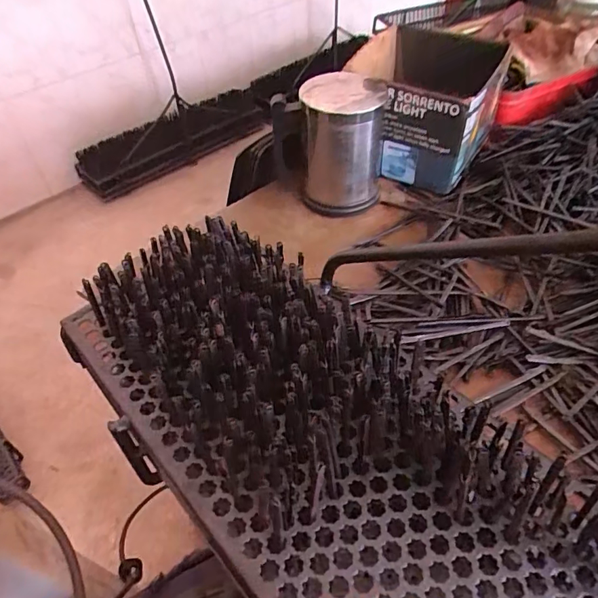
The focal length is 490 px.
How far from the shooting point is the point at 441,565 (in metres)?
0.20

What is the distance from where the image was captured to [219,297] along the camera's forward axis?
267mm

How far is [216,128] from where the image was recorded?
152.3 cm

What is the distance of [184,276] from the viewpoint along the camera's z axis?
28.4 cm

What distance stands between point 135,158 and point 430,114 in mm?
1361

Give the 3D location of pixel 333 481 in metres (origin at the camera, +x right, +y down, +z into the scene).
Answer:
(0.016, 0.086, 0.230)

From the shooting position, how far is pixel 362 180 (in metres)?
0.48

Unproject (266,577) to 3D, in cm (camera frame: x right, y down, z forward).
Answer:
(-1.4, 11.7, 20.4)

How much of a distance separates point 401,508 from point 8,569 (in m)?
0.24

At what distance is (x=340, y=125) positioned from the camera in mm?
432

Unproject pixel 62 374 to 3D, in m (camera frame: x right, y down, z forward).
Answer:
(-0.539, 0.172, 1.107)

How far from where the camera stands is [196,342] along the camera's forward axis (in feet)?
0.82

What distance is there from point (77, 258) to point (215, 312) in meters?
1.23

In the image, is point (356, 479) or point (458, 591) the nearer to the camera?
point (458, 591)

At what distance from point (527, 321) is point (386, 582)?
9.78 inches

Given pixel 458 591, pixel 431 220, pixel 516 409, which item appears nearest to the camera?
pixel 458 591

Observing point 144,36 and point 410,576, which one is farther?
point 144,36

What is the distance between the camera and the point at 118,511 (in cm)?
86.2

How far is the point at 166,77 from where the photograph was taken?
1471 mm

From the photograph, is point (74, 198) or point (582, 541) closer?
point (582, 541)

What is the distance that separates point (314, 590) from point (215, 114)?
1495 millimetres

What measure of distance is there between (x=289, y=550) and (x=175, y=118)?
4.931 ft

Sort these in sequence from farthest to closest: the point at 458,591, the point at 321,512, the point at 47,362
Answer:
the point at 47,362, the point at 321,512, the point at 458,591
